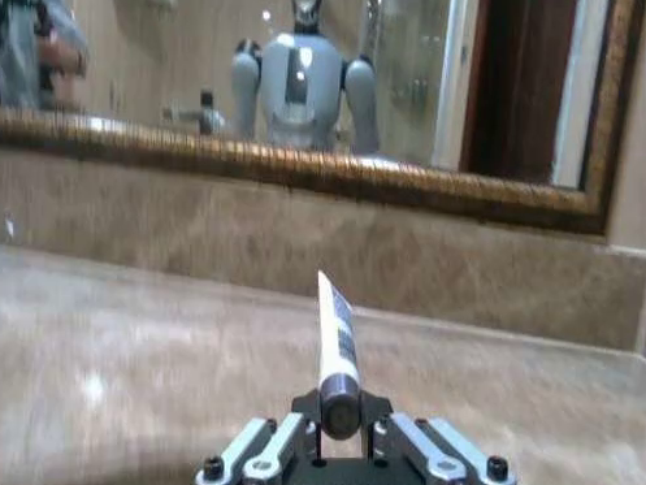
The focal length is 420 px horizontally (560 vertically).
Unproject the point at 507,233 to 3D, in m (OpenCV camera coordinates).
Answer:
(0.282, -0.010, 0.653)

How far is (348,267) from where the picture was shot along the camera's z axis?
0.670 metres

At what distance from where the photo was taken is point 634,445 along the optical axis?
399mm

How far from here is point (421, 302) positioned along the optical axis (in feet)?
2.189

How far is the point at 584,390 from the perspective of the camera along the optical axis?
1.642ft

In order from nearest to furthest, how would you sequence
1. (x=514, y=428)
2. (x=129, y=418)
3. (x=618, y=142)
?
(x=129, y=418) < (x=514, y=428) < (x=618, y=142)

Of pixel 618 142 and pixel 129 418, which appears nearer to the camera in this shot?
pixel 129 418

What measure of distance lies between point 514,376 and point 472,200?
21.8 centimetres

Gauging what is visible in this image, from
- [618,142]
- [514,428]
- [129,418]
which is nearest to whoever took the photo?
[129,418]

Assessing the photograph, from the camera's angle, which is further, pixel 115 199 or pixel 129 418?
pixel 115 199

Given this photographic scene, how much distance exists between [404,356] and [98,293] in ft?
1.365

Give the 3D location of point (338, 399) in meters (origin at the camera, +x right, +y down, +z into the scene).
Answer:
(0.007, 0.055, 0.196)

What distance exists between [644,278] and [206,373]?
2.143ft

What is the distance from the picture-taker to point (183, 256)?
686 mm

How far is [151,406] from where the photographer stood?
345 mm

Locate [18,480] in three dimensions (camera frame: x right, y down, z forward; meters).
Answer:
(-0.183, 0.107, 0.245)

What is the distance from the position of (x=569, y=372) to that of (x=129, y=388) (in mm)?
527

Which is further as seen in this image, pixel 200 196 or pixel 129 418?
pixel 200 196

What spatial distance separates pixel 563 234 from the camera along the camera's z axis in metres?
0.654

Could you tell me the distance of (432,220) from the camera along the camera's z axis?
65.8 cm

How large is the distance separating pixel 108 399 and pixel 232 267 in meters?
0.346

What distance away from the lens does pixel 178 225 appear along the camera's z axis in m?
0.684

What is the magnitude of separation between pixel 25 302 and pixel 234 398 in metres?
0.317
